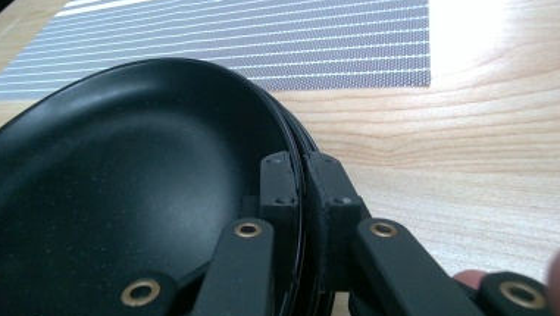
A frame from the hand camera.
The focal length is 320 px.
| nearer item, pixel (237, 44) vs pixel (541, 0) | Pixel (541, 0). |
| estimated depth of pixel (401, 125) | 172 millimetres. |
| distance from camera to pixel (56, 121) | 197 millimetres. |
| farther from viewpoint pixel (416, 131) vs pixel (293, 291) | Pixel (416, 131). |
